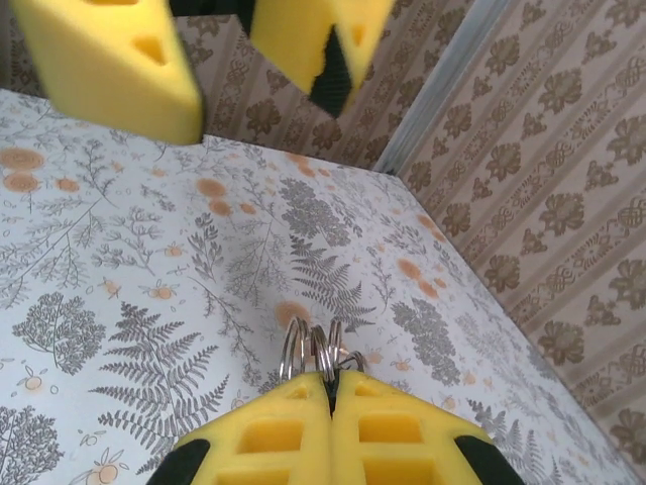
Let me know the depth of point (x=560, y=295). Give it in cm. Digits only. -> 59.5
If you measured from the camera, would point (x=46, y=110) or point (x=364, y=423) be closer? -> point (x=364, y=423)
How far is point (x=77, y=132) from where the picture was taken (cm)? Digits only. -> 48.1
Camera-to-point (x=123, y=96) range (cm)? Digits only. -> 7.8
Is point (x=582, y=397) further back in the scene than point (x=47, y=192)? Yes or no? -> yes
